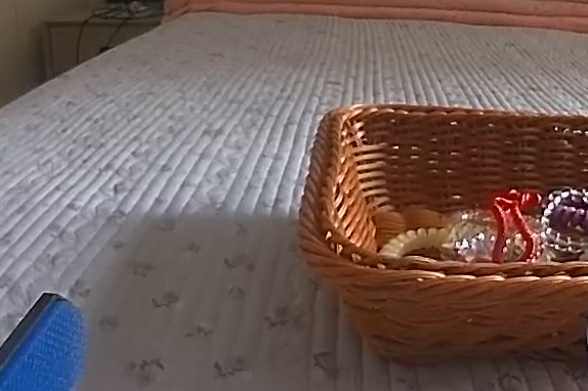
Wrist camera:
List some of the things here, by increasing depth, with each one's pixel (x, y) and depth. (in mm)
red ribbon: [508, 208]; 294 mm
nightstand: [70, 40]; 1665 mm

